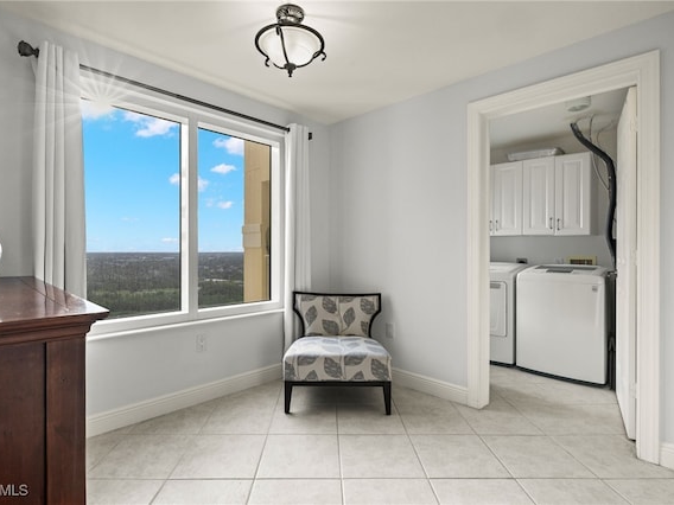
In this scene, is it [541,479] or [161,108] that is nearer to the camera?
[541,479]

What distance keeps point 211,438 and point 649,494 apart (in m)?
2.25

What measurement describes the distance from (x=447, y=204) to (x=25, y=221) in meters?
2.73

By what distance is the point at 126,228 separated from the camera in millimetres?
2487

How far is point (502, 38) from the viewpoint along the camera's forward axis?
2175 mm

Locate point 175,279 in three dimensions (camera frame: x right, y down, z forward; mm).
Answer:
(-1233, 203, 2679)

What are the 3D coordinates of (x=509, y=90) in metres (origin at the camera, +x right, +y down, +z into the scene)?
(1.19, -1.12, 2.51)

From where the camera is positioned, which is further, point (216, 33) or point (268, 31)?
point (216, 33)

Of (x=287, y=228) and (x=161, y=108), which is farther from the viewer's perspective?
(x=287, y=228)

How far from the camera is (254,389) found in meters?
2.93

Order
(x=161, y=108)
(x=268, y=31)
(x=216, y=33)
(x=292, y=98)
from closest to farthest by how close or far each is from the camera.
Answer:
(x=268, y=31), (x=216, y=33), (x=161, y=108), (x=292, y=98)

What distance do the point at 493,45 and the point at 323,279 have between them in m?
2.34

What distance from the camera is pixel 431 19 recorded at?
6.49 ft

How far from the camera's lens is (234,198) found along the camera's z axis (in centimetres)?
313

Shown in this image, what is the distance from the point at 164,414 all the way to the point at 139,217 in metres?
1.39

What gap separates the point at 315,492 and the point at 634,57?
2.81 meters

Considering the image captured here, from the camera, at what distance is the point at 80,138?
6.63 ft

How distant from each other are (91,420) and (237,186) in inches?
78.7

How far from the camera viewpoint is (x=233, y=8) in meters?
1.86

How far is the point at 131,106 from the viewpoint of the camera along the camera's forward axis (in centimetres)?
235

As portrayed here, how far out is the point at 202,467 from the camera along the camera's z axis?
1845 millimetres

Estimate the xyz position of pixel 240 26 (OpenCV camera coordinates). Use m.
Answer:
(-0.55, -1.28, 2.02)

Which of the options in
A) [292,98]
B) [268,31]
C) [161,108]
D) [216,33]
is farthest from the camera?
[292,98]
